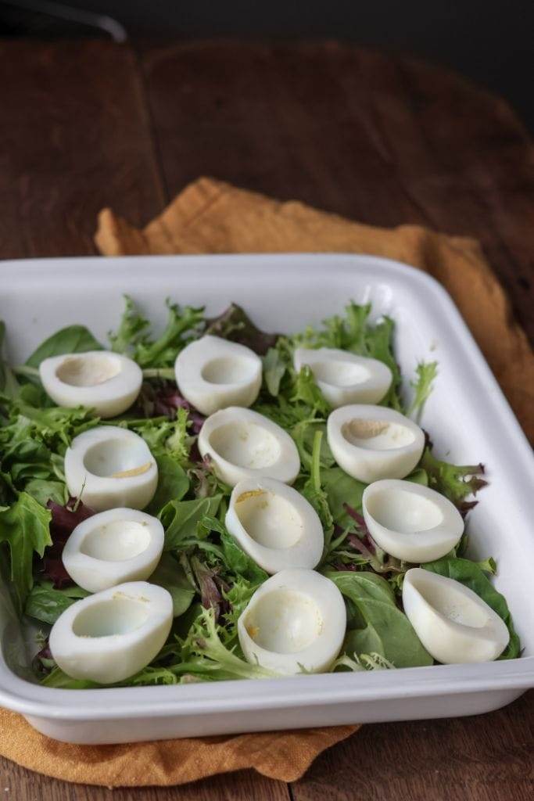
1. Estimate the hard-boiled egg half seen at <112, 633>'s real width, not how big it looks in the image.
0.035 m
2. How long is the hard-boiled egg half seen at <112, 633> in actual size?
0.053 m
